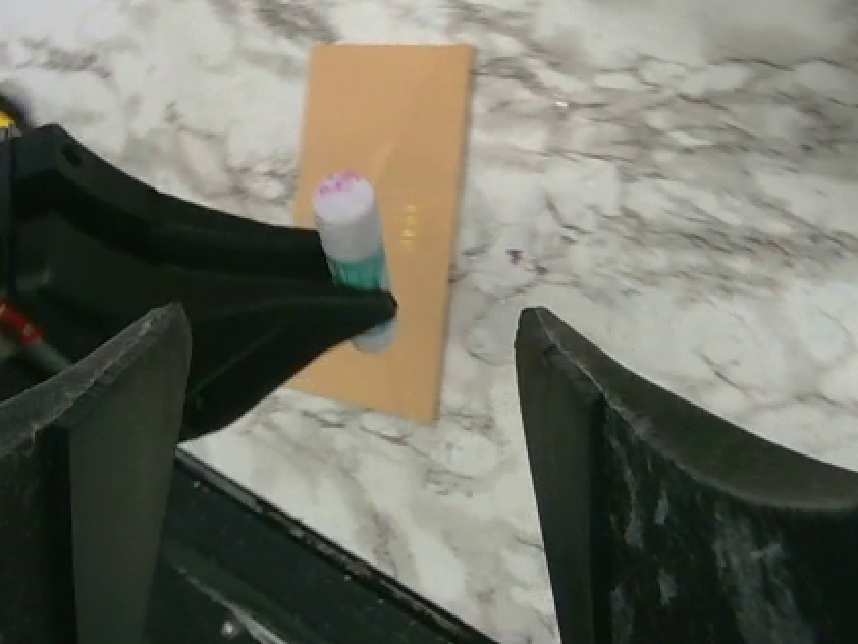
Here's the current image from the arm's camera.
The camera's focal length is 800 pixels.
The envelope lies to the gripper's right.
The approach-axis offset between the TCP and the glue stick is 0.08 meters.
